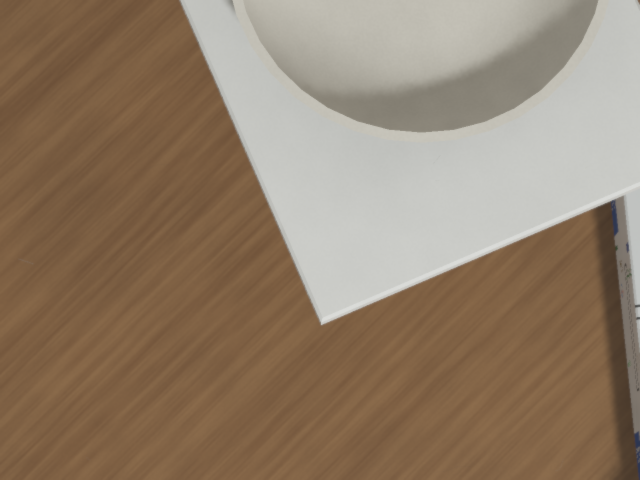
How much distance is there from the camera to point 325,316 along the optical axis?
733 millimetres

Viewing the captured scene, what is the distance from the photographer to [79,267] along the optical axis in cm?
98.2

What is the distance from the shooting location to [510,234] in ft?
2.420

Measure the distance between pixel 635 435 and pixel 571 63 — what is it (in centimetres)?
28.3

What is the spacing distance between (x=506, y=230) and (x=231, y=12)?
0.107 m

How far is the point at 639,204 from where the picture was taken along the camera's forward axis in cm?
94.8

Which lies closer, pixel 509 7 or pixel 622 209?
pixel 509 7

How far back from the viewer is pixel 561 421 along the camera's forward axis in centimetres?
97.3

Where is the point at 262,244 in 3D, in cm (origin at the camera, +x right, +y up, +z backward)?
(-2.3, -0.2, -98.4)

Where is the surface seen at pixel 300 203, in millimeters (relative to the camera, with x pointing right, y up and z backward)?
(-6, 11, -739)

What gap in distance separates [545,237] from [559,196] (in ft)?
0.809

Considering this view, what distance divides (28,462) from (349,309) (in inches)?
10.78

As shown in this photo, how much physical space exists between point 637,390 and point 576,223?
0.247 feet

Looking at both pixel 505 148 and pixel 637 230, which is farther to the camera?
pixel 637 230

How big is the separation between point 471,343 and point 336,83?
266 millimetres

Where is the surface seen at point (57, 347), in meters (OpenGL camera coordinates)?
(-0.104, -0.043, -0.977)

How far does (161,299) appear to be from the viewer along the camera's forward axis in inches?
38.60

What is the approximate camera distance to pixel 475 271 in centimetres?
98.3

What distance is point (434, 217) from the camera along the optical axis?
73.8cm

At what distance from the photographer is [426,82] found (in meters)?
0.739
